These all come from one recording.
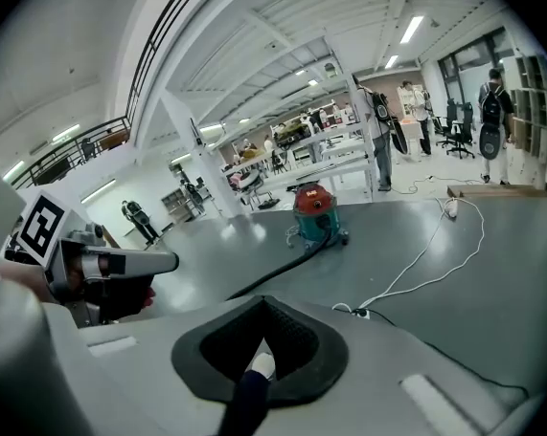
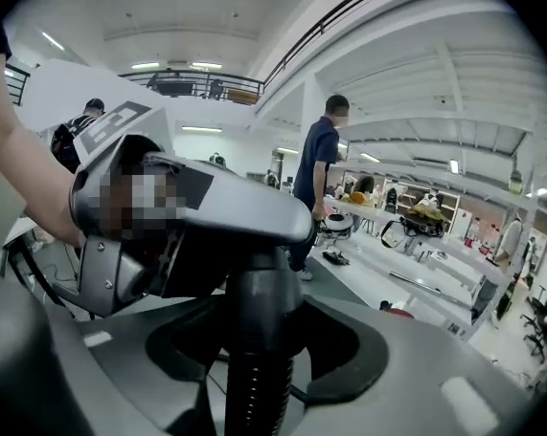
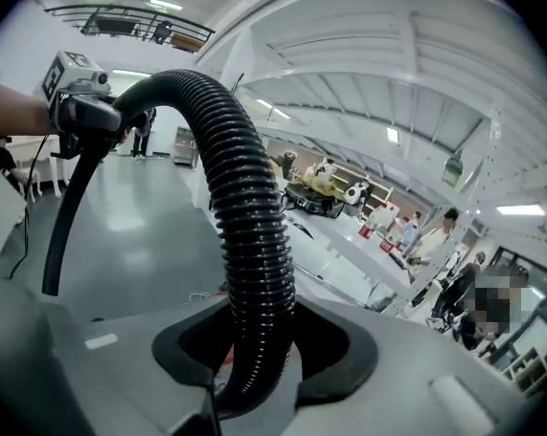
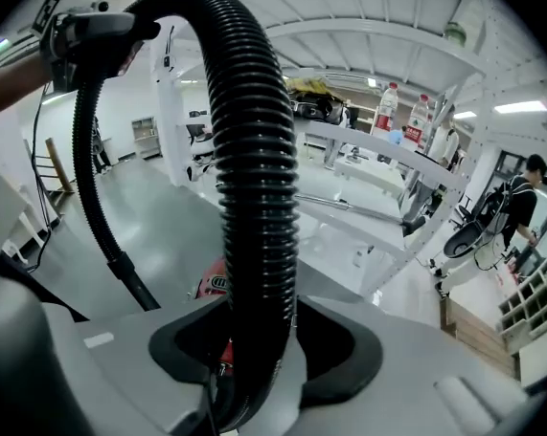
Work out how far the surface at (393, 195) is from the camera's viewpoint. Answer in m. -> 0.92
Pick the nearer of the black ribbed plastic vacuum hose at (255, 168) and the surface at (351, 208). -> black ribbed plastic vacuum hose at (255, 168)
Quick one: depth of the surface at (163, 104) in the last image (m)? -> 0.92
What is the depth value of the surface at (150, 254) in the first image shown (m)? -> 0.12
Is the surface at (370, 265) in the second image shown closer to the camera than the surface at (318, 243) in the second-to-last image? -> Yes.
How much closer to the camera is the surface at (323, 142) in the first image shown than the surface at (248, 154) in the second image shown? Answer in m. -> 1.01
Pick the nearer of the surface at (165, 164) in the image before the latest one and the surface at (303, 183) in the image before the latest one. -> surface at (303, 183) in the image before the latest one
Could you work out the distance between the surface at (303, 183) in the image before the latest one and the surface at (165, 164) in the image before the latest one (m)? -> 3.85
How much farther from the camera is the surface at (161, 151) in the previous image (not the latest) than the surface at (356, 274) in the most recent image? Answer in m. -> 2.55
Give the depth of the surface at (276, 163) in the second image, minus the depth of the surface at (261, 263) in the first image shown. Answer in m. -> 4.11
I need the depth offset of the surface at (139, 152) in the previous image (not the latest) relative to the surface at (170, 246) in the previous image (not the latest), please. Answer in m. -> 1.68
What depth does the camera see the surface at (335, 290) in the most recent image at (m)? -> 0.73
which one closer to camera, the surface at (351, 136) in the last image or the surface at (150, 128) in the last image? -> surface at (351, 136) in the last image
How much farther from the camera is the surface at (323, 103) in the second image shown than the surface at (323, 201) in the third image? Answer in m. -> 0.80
